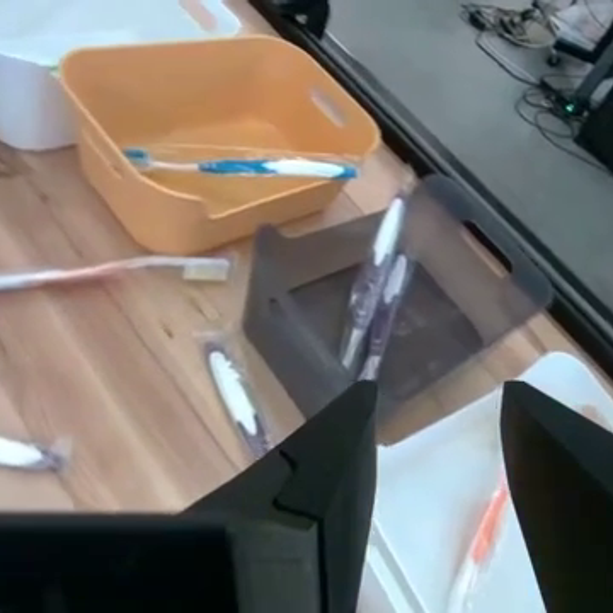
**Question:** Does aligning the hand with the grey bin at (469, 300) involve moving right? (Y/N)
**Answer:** Y

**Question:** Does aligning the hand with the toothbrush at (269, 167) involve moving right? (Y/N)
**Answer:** N

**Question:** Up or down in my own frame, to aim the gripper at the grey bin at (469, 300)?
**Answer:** down

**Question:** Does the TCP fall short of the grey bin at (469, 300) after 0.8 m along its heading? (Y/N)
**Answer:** N

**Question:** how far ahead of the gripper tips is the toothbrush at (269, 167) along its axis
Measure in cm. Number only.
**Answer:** 33.6

